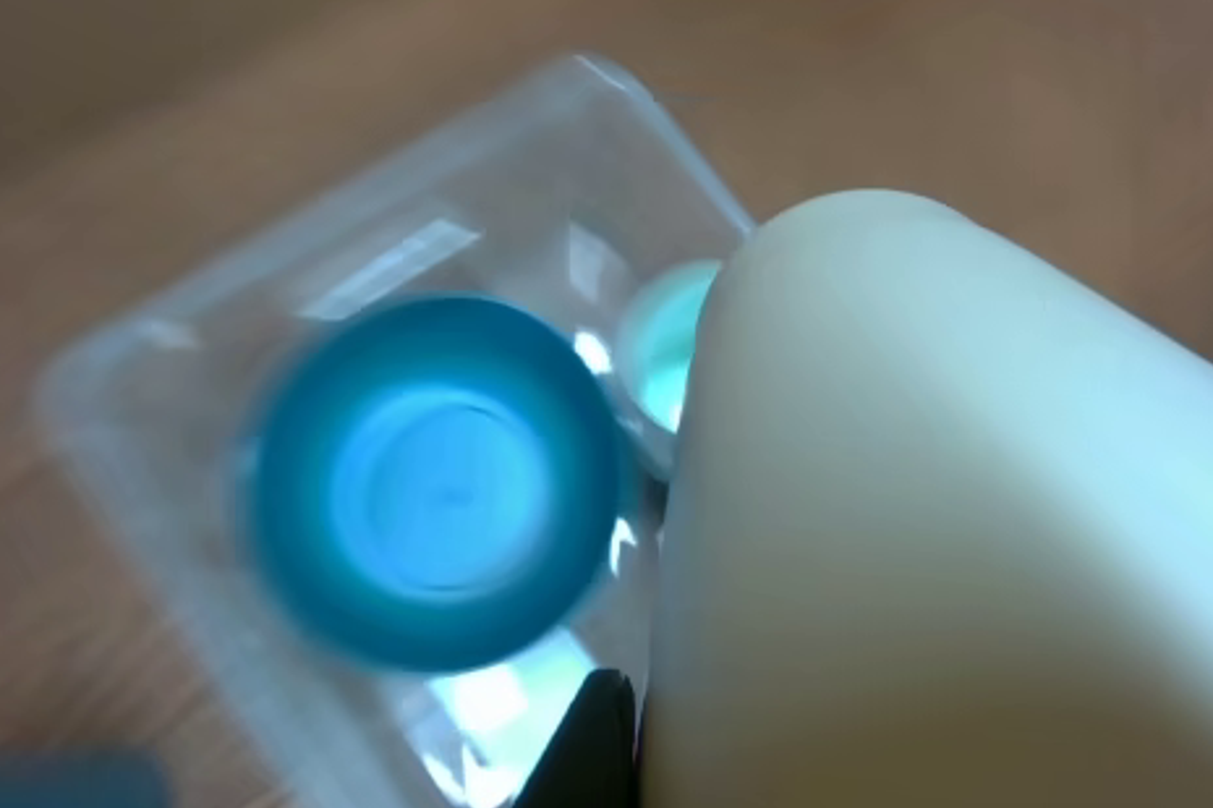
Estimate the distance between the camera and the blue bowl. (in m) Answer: Maybe 0.431 meters.
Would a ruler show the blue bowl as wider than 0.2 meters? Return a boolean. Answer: false
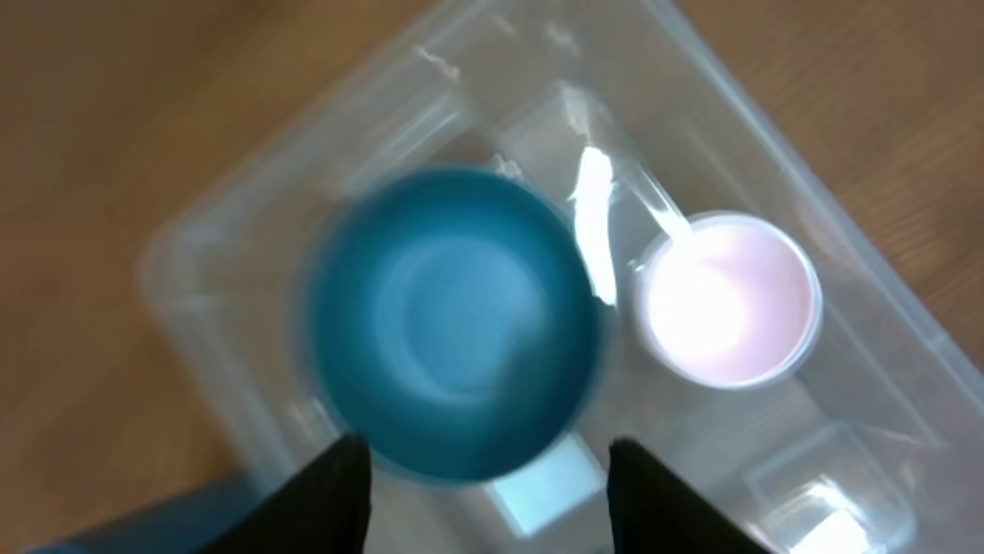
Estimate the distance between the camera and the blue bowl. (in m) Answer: Maybe 0.335 meters.
